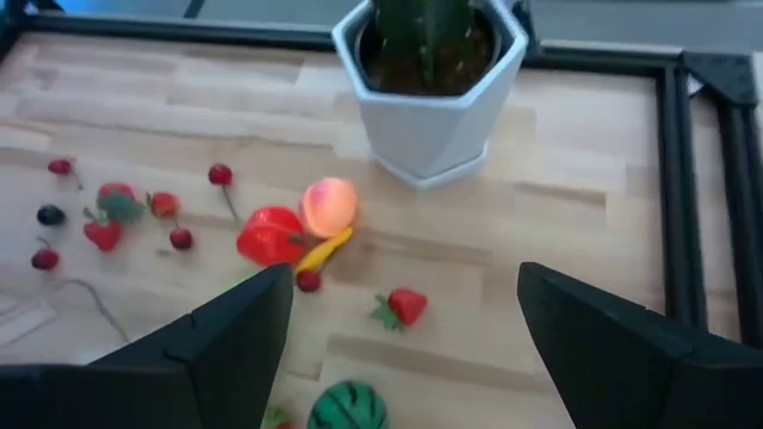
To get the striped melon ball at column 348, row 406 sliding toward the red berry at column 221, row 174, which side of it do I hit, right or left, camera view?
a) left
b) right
b
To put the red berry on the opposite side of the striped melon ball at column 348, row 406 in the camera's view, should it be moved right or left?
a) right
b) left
a
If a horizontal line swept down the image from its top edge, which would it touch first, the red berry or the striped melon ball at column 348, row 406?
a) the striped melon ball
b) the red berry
b
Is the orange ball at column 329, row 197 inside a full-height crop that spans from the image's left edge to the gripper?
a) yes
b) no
a
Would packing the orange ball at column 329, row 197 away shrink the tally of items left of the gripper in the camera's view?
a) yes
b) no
a
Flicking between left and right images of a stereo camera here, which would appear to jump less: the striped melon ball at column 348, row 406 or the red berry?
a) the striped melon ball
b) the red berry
b
